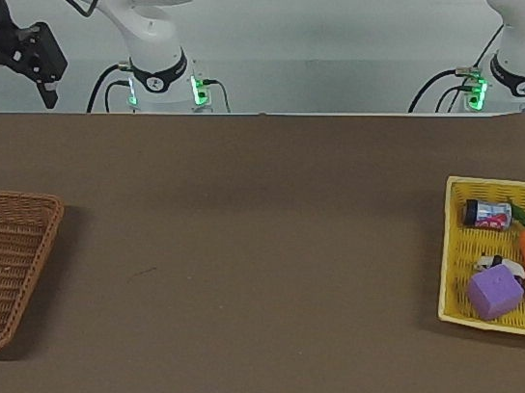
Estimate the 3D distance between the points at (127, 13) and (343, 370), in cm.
80.4
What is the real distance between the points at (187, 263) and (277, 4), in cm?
102.5
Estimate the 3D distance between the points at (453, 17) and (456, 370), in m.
1.241
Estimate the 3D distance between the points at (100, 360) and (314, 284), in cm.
35.8
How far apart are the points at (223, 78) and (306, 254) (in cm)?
109.8
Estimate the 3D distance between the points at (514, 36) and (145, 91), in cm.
80.7
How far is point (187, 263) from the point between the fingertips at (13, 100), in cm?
41.4
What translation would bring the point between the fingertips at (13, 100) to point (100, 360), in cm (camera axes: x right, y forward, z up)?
1.7, 22.3, -35.8
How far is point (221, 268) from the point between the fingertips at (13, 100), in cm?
43.5
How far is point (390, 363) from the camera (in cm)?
92.3
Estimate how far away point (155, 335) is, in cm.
94.8
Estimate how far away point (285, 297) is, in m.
0.990
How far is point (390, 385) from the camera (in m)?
0.901
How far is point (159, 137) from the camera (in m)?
1.209
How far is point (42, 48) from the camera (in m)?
0.623
